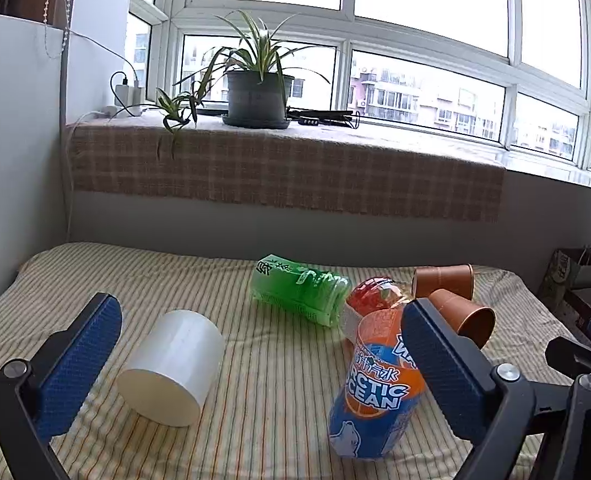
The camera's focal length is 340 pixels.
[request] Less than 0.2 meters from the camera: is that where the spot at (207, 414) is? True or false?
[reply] False
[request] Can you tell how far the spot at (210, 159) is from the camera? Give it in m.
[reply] ~0.583 meters
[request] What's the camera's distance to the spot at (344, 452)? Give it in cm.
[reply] ~23.3 centimeters
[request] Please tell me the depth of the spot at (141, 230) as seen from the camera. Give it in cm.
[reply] ~61.7 centimeters
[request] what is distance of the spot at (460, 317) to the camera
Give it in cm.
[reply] ~35.5 centimeters
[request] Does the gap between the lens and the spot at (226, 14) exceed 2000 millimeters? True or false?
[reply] False
